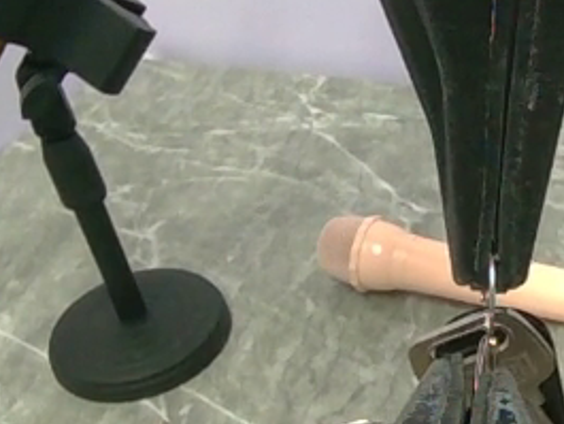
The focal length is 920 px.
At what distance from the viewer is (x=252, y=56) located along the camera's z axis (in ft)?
3.162

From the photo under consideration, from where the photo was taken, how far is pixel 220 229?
2.330ft

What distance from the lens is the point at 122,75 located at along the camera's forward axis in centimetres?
50.9

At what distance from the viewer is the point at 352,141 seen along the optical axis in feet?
2.559

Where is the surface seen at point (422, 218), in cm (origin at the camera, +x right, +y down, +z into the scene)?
(10.3, 0.4, 67.2)

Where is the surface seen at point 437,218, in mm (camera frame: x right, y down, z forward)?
(114, 4, 669)

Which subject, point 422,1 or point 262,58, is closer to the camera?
point 422,1

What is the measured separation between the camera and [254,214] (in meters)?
0.716

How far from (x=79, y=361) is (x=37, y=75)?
181 millimetres

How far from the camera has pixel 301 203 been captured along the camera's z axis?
718mm

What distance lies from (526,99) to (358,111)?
2.269 ft

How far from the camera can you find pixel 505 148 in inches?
5.41

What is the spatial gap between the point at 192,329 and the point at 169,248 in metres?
0.116

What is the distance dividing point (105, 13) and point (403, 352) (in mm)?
250

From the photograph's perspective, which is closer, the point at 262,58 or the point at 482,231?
the point at 482,231

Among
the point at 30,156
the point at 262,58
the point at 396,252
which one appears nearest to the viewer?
the point at 396,252

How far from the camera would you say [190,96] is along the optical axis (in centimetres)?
89.0

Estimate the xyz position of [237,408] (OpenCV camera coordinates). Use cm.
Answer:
(-2.4, 11.5, 55.5)

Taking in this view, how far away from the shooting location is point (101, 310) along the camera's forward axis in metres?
0.630

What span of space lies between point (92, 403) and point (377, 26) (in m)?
0.453

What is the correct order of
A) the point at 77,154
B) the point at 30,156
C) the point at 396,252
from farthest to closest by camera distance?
the point at 30,156 → the point at 396,252 → the point at 77,154

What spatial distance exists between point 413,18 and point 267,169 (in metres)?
0.607

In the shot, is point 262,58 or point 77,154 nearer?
point 77,154
